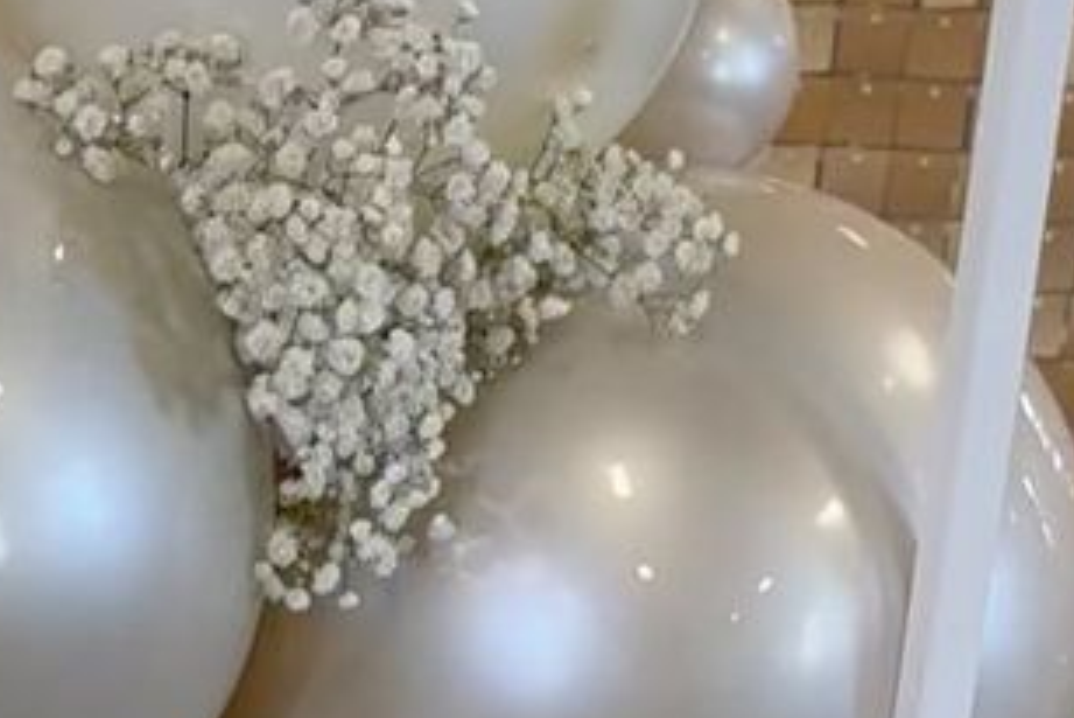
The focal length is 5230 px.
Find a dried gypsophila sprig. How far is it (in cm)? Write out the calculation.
Pixel: (376, 250)
Edge pixels: (47, 47), (523, 355)
Span in the image = √((523 - 47)² + (355 - 47)²) = 567 px
True span ≈ 19.3 cm
Distance from the camera = focal length · true span / span in the image = 5230 · 19.3 / 567 = 178.0 cm
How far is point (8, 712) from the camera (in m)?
1.745
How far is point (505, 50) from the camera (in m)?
1.817
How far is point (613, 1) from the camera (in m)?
1.831
